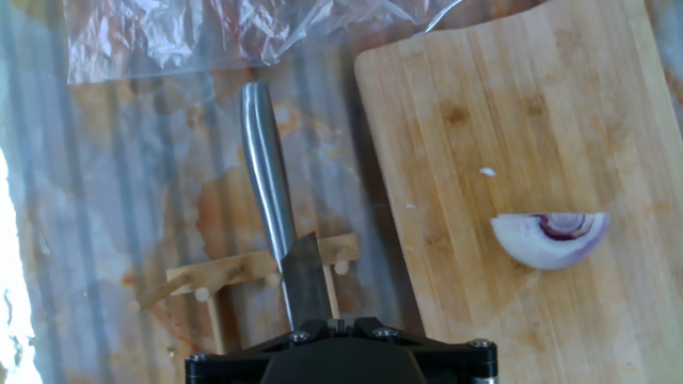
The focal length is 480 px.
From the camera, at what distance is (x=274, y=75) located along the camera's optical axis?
408 millimetres

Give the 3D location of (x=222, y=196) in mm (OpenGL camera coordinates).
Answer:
(-105, 2, -409)

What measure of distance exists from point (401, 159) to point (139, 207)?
0.225 meters

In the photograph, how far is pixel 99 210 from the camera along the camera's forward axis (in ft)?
1.348

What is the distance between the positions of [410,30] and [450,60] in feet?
0.144

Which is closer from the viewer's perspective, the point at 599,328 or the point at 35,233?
the point at 599,328

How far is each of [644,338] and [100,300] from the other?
448 mm

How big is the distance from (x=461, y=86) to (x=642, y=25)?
15.3 cm

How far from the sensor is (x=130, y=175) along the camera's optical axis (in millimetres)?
410

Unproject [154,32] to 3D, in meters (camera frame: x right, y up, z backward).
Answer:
(-0.160, 0.140, -0.405)

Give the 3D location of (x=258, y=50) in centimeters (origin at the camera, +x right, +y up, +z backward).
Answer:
(-7.3, 12.4, -40.5)

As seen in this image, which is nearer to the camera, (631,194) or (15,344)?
(631,194)

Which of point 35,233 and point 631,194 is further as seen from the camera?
point 35,233

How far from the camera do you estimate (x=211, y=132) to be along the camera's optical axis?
40.9 cm

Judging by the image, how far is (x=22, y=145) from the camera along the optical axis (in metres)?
0.411

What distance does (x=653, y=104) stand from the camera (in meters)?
0.386

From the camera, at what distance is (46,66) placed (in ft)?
1.345

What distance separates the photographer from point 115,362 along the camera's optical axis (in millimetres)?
411

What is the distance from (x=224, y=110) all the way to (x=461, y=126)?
197 millimetres

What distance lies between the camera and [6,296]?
412 millimetres
